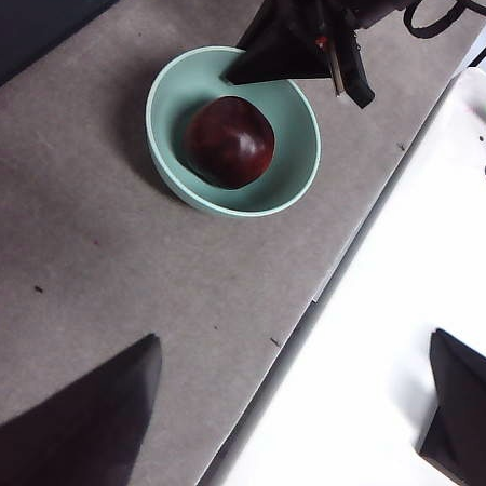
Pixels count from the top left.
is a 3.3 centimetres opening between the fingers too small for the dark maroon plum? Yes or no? Yes.
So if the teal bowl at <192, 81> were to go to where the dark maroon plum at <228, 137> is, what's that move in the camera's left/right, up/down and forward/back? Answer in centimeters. 3 to the right, 4 down and 3 back
